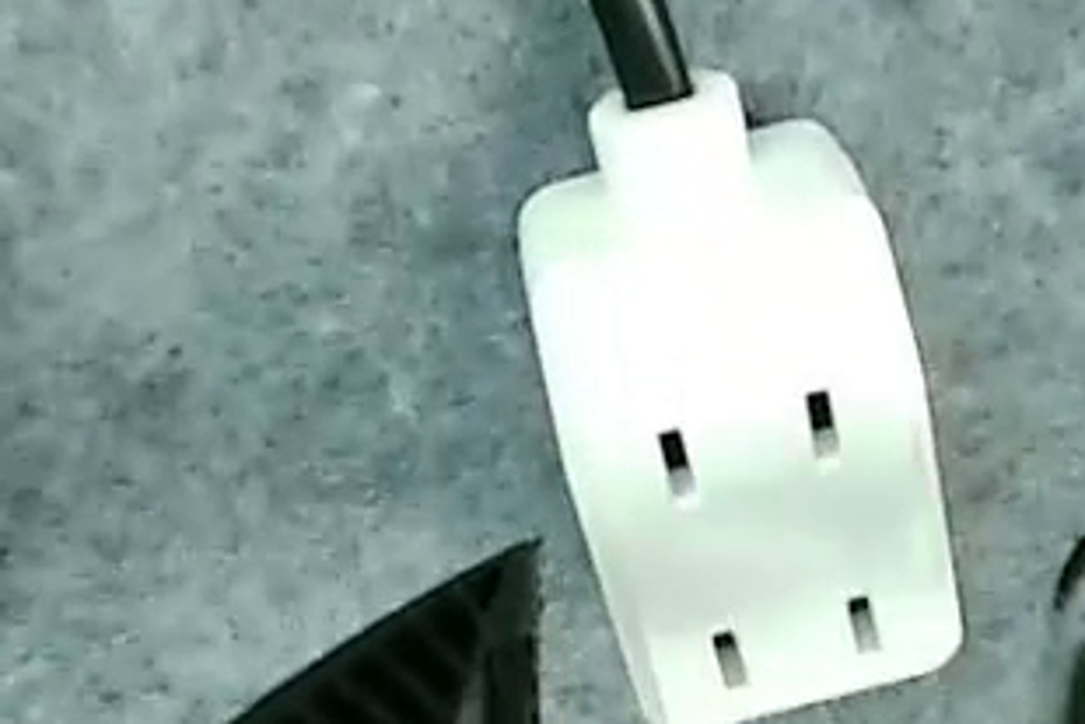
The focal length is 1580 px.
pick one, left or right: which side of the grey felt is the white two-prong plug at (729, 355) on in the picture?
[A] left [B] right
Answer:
[B] right
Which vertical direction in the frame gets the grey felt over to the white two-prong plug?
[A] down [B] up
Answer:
[A] down
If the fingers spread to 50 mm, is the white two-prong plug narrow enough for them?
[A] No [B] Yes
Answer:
[B] Yes
